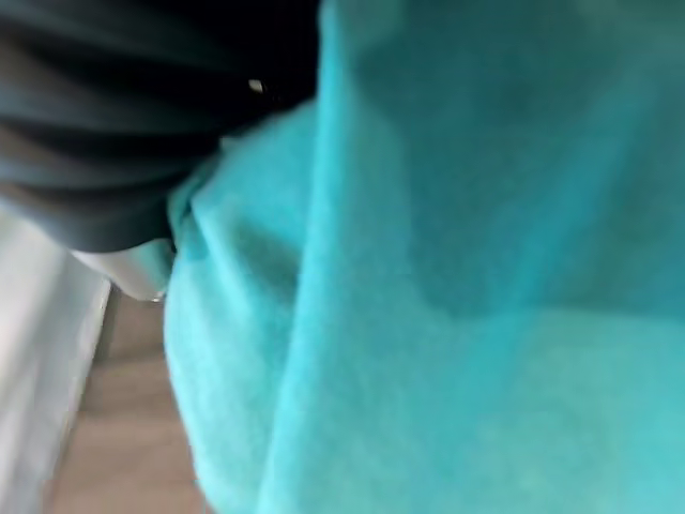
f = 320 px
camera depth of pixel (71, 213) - 72 millimeters.
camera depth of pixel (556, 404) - 54 millimeters.
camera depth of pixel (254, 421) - 63 millimeters.
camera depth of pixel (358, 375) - 57 millimeters.
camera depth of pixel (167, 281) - 96 millimeters.
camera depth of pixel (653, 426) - 50 millimeters.
